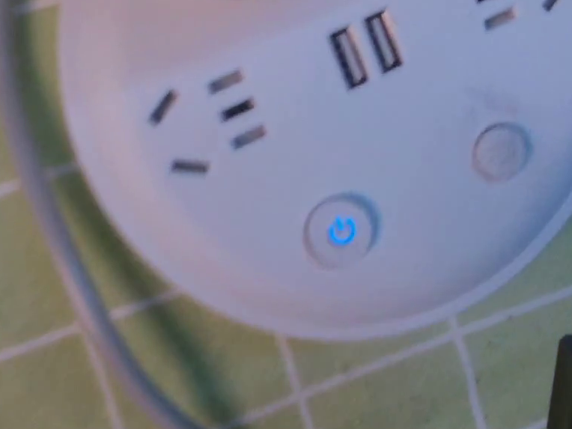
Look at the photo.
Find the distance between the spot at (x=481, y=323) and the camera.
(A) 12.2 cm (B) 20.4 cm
B
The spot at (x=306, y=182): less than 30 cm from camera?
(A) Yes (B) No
A
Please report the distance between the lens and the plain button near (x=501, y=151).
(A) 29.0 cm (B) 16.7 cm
B
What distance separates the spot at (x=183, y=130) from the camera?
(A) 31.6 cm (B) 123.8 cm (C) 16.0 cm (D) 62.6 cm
C
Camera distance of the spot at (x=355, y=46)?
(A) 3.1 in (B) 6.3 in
B
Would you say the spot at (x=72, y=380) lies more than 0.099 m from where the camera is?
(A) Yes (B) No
A
